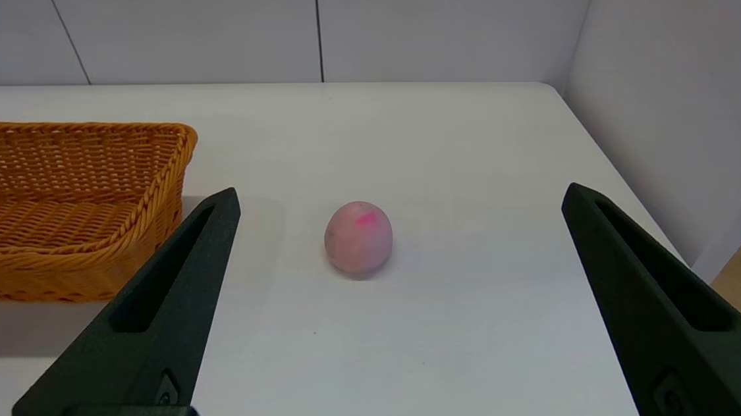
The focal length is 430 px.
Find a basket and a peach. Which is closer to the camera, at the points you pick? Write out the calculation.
Basket: at (56, 208), depth: about 42.8 cm
Peach: at (357, 238), depth: about 32.6 cm
Comparison: 32.6 < 42.8
Closer to the camera: peach
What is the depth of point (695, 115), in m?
0.392
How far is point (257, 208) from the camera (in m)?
0.435
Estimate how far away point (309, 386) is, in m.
0.284
